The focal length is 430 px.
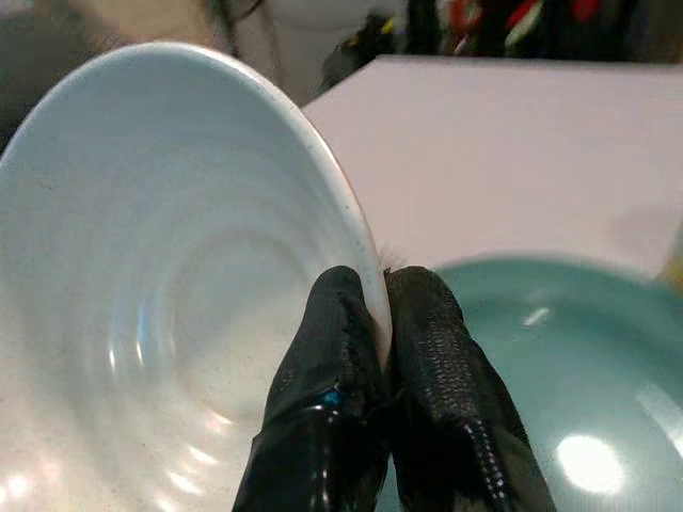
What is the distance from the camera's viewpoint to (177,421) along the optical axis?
146mm

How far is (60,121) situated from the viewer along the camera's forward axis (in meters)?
0.123

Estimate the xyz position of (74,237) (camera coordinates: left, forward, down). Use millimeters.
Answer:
(89, 144, -5)

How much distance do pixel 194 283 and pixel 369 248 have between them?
87mm

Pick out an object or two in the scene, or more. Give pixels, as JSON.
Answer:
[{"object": "teal plate", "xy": [555, 374]}]

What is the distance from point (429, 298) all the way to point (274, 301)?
0.210ft

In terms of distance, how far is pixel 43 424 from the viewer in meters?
0.145

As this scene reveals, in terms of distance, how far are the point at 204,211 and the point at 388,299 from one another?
8.0cm

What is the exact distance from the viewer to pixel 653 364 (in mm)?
199

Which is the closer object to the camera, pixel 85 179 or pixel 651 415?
pixel 85 179

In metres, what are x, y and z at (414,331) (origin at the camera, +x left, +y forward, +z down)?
(-0.012, 0.069, 0.013)

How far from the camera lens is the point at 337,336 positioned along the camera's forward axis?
66mm

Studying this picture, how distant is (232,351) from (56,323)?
2.53 inches

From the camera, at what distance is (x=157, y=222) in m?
0.143

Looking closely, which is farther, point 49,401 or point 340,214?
point 49,401

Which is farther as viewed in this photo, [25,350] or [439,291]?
[25,350]

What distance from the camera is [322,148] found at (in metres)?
0.079

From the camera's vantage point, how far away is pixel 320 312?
0.072 metres
